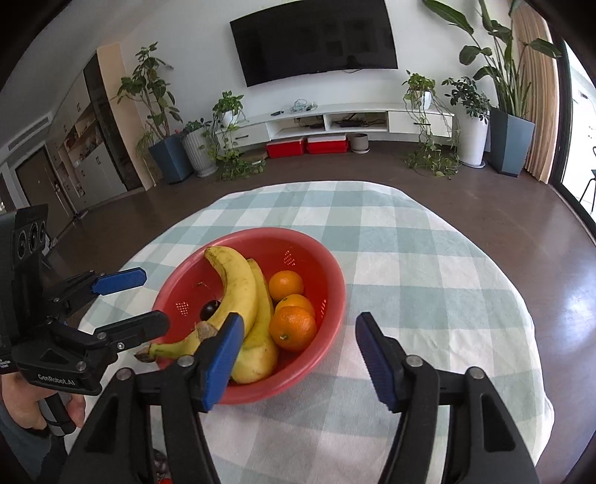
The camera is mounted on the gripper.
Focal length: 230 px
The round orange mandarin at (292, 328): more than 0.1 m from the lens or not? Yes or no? yes
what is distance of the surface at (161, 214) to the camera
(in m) 1.744 m
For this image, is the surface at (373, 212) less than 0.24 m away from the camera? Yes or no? no
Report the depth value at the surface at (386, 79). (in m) 1.384 m
